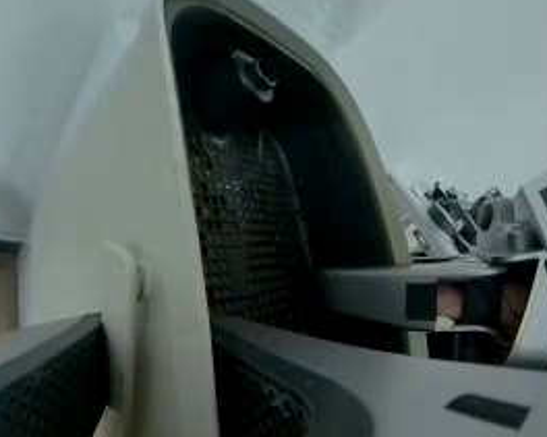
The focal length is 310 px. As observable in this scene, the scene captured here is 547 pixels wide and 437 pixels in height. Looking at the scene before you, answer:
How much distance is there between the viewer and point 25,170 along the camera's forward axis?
1.743ft

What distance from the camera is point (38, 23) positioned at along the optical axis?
1.041 feet

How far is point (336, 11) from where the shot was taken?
1.110ft

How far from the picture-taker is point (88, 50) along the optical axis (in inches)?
15.61

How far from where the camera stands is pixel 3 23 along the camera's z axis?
28.4 centimetres

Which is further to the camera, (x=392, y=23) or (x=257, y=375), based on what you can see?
(x=392, y=23)

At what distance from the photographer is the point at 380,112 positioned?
993 millimetres

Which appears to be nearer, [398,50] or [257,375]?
[257,375]

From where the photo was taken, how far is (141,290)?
92 millimetres

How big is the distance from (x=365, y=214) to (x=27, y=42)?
0.52m

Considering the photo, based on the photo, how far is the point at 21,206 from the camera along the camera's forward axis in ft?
1.97

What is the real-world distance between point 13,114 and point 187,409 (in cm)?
60.1

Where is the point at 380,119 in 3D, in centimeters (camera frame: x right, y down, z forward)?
(35.4, -30.3, 102.5)

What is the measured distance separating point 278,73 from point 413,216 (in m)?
1.28

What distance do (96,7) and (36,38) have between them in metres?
0.11

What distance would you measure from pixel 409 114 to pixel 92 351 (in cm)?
120.2

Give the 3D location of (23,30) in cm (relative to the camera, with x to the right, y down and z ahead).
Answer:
(-35.8, -28.7, 31.1)

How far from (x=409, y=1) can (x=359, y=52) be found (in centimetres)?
17.5

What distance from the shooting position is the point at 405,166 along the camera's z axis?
1.44 m

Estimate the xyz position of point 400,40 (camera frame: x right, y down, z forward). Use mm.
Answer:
(358, -432, 768)
